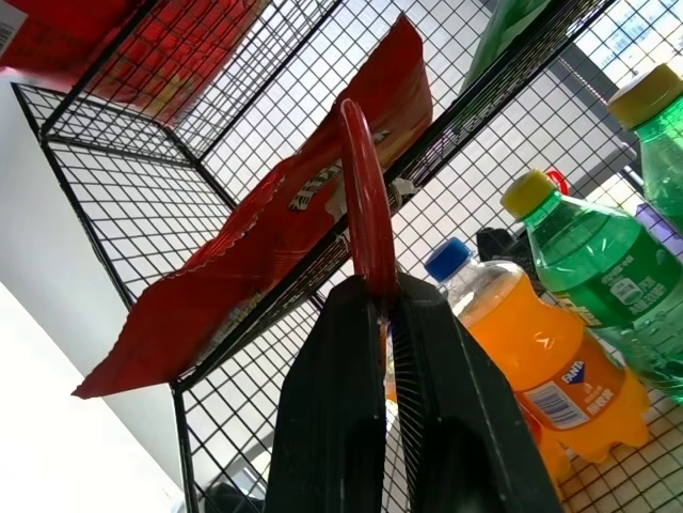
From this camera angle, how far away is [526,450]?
5.9cm

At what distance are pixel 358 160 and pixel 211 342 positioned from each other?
0.103 metres

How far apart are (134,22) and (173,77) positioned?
2.52 inches

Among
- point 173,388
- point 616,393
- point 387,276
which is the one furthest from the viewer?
point 616,393

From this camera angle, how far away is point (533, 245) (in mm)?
248

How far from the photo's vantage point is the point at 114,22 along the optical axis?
200 millimetres

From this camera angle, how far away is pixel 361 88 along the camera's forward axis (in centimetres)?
11.3

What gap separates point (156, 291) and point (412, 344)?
89 mm

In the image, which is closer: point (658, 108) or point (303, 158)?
point (303, 158)

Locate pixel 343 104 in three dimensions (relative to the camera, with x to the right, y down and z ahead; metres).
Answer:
(0.000, -0.039, 0.108)

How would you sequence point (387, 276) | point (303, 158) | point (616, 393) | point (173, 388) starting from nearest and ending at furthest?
1. point (387, 276)
2. point (303, 158)
3. point (173, 388)
4. point (616, 393)

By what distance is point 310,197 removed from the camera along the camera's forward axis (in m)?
0.129

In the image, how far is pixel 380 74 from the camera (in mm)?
112

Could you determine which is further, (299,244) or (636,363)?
(636,363)

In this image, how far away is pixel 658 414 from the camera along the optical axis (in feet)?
0.787

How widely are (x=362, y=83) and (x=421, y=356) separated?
0.251 ft

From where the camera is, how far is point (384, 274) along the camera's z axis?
8.5 centimetres

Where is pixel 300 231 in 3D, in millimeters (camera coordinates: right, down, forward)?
(-13, -8, 138)

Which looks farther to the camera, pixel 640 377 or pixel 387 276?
pixel 640 377

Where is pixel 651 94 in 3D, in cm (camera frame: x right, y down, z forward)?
(15.2, -8.0, 20.6)

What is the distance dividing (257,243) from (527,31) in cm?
9.8

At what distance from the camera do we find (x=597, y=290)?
21.8 cm

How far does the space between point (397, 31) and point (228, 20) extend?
0.601 ft
